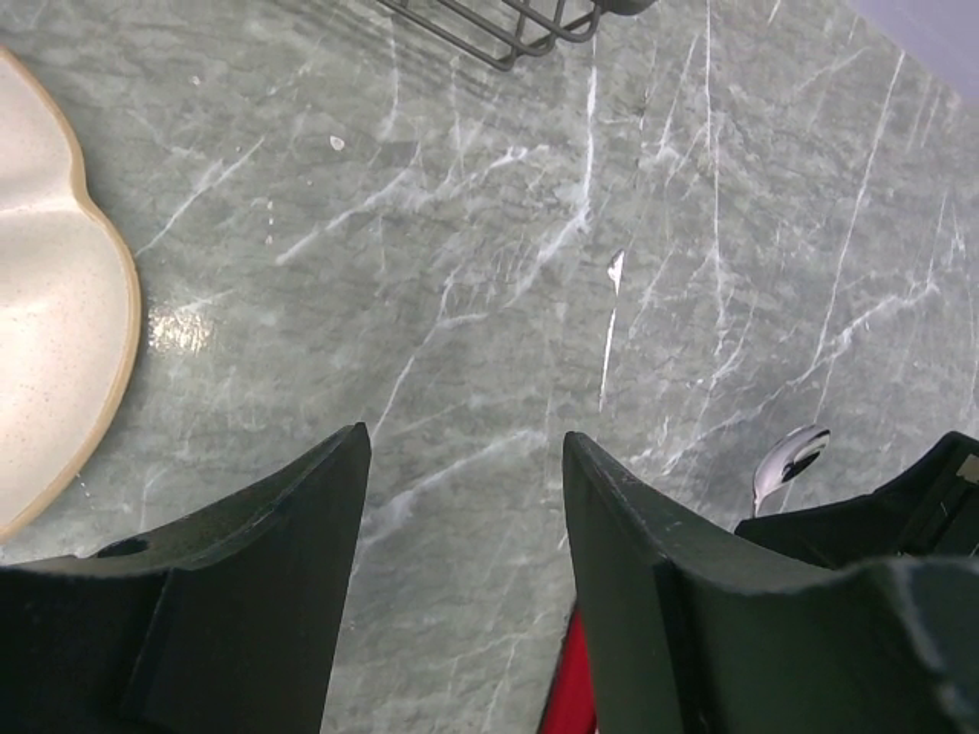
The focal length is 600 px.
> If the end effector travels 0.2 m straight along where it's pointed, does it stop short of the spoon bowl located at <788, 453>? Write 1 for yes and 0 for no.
0
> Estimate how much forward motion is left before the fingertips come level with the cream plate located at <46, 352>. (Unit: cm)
about 6.2 cm
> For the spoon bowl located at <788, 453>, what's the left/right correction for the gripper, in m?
right: 0.166 m
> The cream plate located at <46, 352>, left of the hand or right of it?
left
